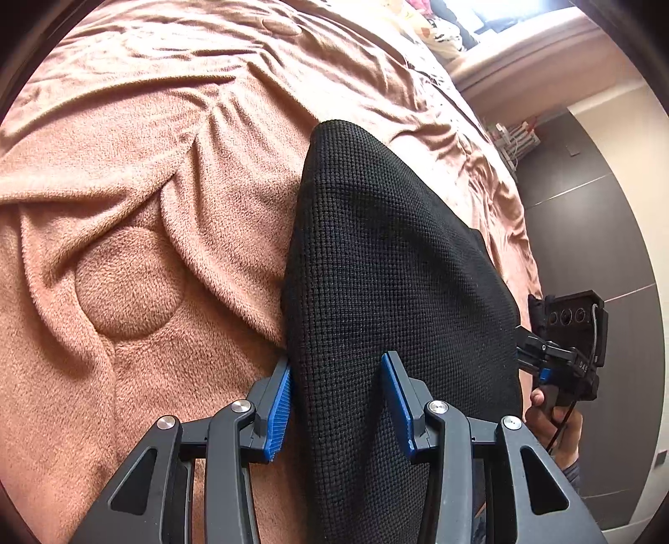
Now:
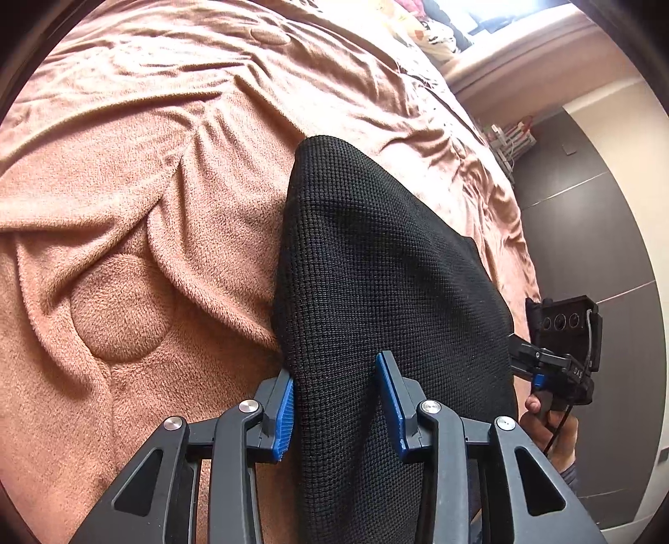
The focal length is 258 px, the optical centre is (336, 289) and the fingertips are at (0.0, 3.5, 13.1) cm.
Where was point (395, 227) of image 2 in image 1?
[408, 213]
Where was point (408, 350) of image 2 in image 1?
[423, 333]
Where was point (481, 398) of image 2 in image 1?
[490, 387]
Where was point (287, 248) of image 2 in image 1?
[301, 230]
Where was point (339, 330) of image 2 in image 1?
[349, 313]
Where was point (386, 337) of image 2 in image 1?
[402, 318]
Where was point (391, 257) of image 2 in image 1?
[404, 243]
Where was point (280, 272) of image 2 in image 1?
[293, 253]
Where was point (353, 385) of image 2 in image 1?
[362, 368]
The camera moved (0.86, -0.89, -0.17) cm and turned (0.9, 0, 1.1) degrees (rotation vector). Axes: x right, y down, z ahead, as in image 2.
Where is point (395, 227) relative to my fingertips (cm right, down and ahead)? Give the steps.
Match in image 1: (408, 213)
Lens distortion: too large to triangulate
Depth by eye ≈ 14.6 cm
Right of the camera ≈ 3.5 cm
Down from the camera ≈ -3.7 cm
From the fingertips = (right, down, depth) − fingertips = (3.5, -3.7, 14.6) − (0.0, 3.5, 13.1) = (3.5, -7.2, 1.5) cm
Is that point where the fingertips would close? no
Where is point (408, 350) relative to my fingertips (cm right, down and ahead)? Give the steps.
Match in image 1: (423, 333)
Lens distortion: too large to triangulate
Depth by eye ≈ 13.4 cm
Right of the camera ≈ 3.9 cm
Down from the camera ≈ 3.3 cm
From the fingertips = (right, down, depth) − fingertips = (3.9, 3.3, 13.4) − (0.0, 3.5, 13.1) = (3.9, -0.2, 0.3) cm
Is that point where the fingertips would close? maybe
